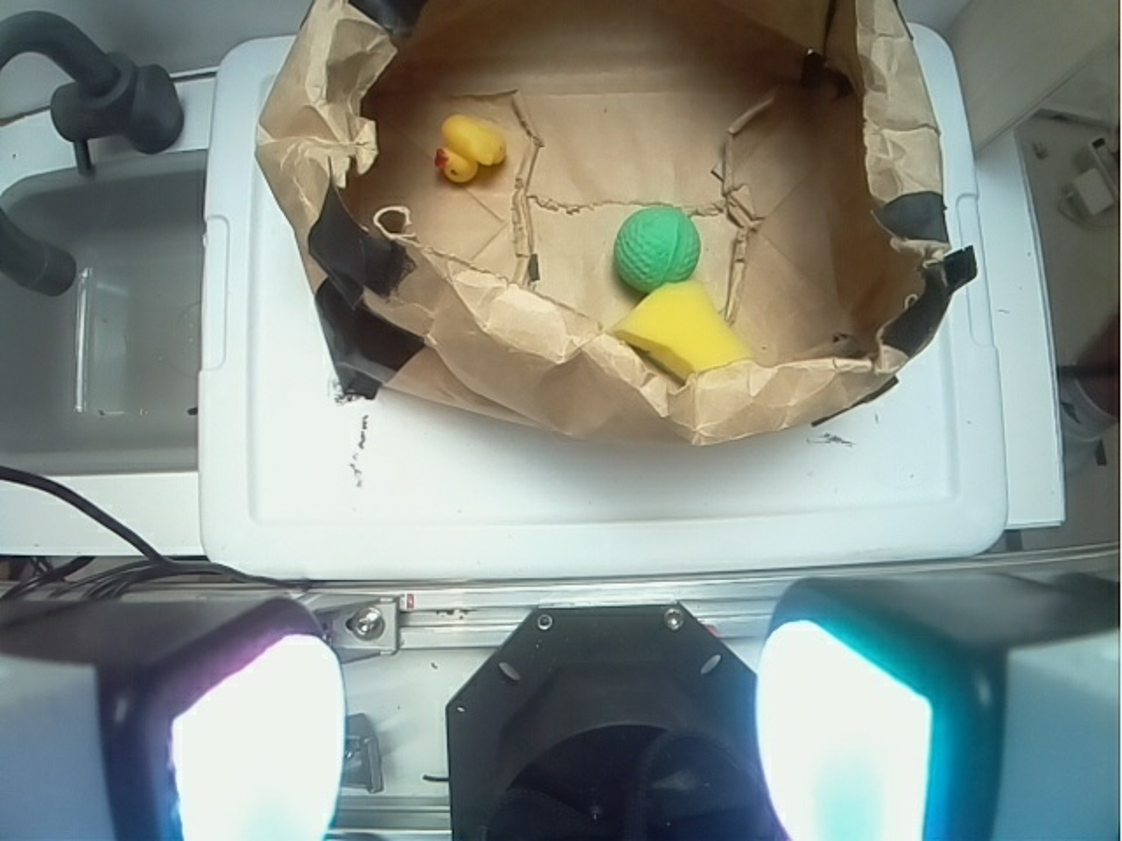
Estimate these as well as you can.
[request] Can I get the width of the green sponge in centimetres?
[reply] Somewhere near 4.1 cm.
[request] Based on this photo, what's the distance between the wedge at (684, 332) and the green sponge at (658, 246) in centimetres?
[reply] Roughly 4.2 cm.
